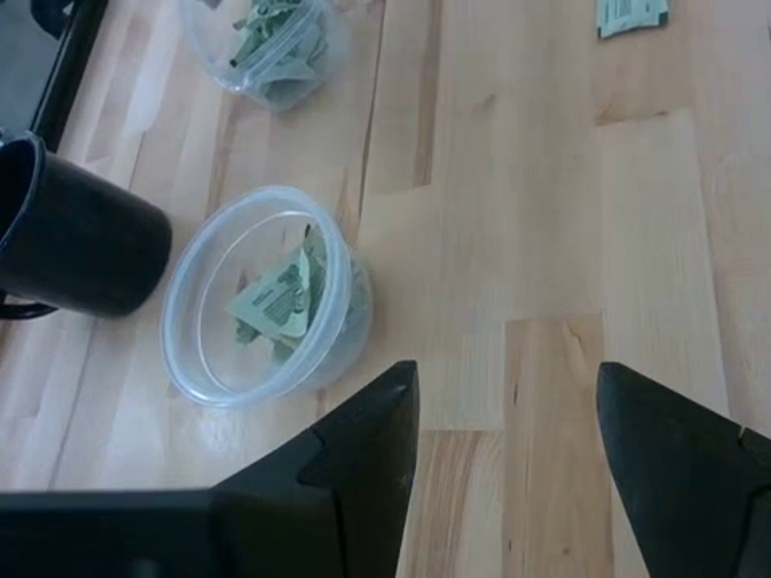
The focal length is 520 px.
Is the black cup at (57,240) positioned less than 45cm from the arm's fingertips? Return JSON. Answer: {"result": true}
